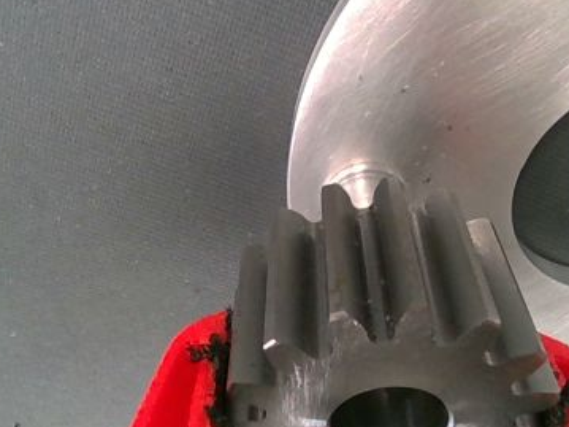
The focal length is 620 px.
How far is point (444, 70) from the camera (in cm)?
10.1
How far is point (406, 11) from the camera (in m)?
0.096
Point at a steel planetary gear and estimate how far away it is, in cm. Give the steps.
Location: (390, 365)
Opposite edges: (230, 369), (529, 316)
Span in pixels = √((529 - 230)² + (369 - 316)²) = 304 px
Actual span ≈ 3.6 cm
Depth = focal length × actual span / span in pixels = 620 × 3.6 / 304 = 7.3 cm
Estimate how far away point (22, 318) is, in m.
0.141
